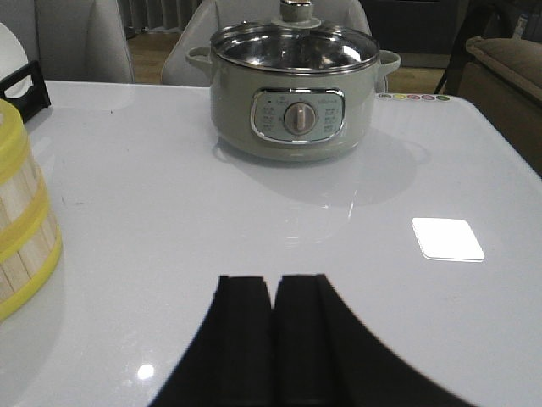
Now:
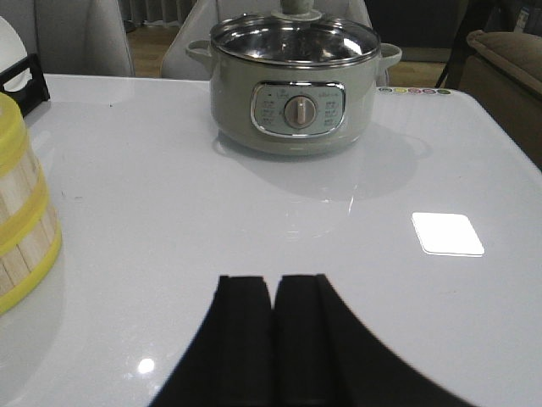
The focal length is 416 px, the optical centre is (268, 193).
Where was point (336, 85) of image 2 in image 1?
[336, 91]
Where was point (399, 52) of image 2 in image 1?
[398, 59]
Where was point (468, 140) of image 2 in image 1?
[467, 146]
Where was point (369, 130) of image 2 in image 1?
[369, 136]
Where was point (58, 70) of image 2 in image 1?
[58, 77]
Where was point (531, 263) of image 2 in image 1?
[531, 268]
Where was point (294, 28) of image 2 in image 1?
[293, 35]
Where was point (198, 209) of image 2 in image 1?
[198, 215]
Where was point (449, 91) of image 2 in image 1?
[448, 98]
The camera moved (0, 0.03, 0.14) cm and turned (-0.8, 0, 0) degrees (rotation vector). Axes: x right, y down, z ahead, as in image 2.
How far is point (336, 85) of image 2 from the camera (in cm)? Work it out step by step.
Match in image 1: (336, 91)
Lens distortion: small
With the camera's turn undone = (336, 91) rotated by (0.8, 0, 0) degrees = (336, 85)
Shift in x = 336 - 336 = 0 px, too small to triangulate
Estimated depth ~ 52.4 cm
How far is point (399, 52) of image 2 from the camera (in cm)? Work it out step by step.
Match in image 1: (398, 59)
Lens distortion: small
With the camera's turn undone = (398, 59) rotated by (0.8, 0, 0) degrees = (399, 53)
Shift in y = 53 - 52 = 1 px, too small to triangulate
Estimated depth ~ 60.9 cm
